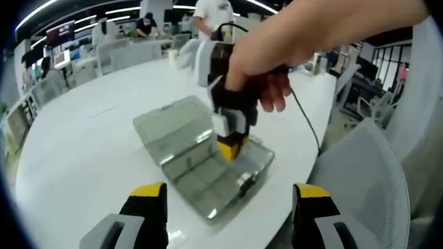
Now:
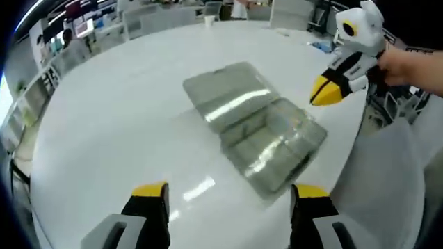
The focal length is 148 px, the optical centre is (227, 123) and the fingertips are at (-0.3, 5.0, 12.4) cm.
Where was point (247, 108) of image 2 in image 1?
[190, 140]
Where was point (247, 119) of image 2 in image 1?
[189, 151]
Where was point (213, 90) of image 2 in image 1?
[159, 125]
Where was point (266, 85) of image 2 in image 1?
[212, 116]
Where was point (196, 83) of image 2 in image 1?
[145, 120]
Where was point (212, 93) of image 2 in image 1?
[158, 129]
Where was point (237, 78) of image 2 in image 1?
[183, 113]
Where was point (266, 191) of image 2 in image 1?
[214, 218]
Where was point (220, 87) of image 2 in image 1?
[166, 122]
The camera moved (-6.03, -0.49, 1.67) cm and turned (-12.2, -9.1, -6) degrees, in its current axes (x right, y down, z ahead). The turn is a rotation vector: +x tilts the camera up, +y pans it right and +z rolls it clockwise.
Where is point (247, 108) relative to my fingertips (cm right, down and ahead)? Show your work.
Same point in image 1: (190, 140)
Lens distortion: small
Corrected for the turn = (190, 140) rotated by (12.2, 9.1, 6) degrees = (214, 106)
Parallax in x = 214 − 247 = -33 px
Pixels from centre = 214 − 227 = -13 px
Depth = (focal length × move right − pixels from centre × move ahead) / parallax = (148 × (-6.03) − (-13) × 1.67) / (-33) = (-892.44 − (-21.71)) / (-33) = -870.73 / (-33) = 26.4 cm
Right of the camera = (x − centre x) × depth / focal length = (247 − 227) × 26.4 / 148 = 3.6 cm
Down from the camera = (y − centre y) × depth / focal length = (108 − 123) × 26.4 / 148 = -2.7 cm
From the fingertips = (right, down, depth) − fingertips = (3.6, -2.7, 26.4) − (-0.3, 5.0, 12.4) = (3.9, -7.7, 14.0) cm
Between the fingers? no
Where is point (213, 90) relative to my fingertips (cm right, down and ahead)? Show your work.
Same point in image 1: (159, 125)
Lens distortion: too large to triangulate
Depth ≈ 26.9 cm
Right of the camera = (x − centre x) × depth / focal length = (213 − 227) × 26.9 / 148 = -2.5 cm
Down from the camera = (y − centre y) × depth / focal length = (90 − 123) × 26.9 / 148 = -6.0 cm
From the fingertips = (right, down, depth) − fingertips = (-2.5, -6.0, 26.9) − (-0.3, 5.0, 12.4) = (-2.2, -11.0, 14.5) cm
Between the fingers? no
